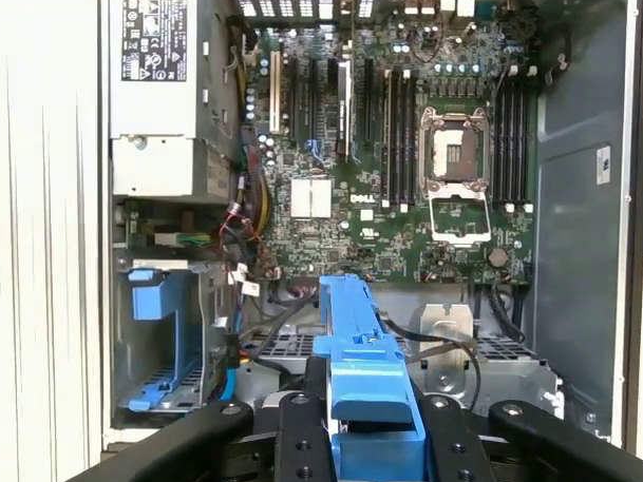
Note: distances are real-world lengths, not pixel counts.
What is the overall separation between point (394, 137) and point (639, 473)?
41.9 centimetres

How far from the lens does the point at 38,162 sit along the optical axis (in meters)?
0.32

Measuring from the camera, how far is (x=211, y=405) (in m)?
0.11

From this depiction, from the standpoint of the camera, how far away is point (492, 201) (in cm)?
46.9

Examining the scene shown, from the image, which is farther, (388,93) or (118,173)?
(388,93)

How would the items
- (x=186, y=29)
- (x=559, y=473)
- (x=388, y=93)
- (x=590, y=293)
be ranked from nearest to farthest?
(x=559, y=473) → (x=186, y=29) → (x=590, y=293) → (x=388, y=93)

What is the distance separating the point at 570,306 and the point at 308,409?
38.3 centimetres

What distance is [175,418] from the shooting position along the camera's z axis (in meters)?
0.34

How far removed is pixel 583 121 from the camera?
1.276 ft

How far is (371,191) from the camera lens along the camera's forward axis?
18.53 inches

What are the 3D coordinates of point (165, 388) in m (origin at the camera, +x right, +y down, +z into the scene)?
(-0.139, 0.132, 0.369)

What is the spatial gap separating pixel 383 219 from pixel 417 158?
78mm

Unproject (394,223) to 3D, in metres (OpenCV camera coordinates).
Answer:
(0.082, -0.020, 0.472)

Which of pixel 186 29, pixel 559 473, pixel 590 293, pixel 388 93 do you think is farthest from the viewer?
pixel 388 93

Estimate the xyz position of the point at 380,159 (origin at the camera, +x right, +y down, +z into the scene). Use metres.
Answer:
(0.066, -0.091, 0.469)

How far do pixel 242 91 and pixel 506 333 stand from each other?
413 millimetres

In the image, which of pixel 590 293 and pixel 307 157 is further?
pixel 307 157

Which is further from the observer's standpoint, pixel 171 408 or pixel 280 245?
pixel 280 245

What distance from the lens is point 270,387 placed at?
39.7 cm

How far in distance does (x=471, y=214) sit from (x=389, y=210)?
9.3 centimetres

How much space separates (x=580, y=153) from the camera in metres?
0.39

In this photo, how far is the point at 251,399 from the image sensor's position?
1.302 feet

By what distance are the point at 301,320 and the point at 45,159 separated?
29.8 centimetres
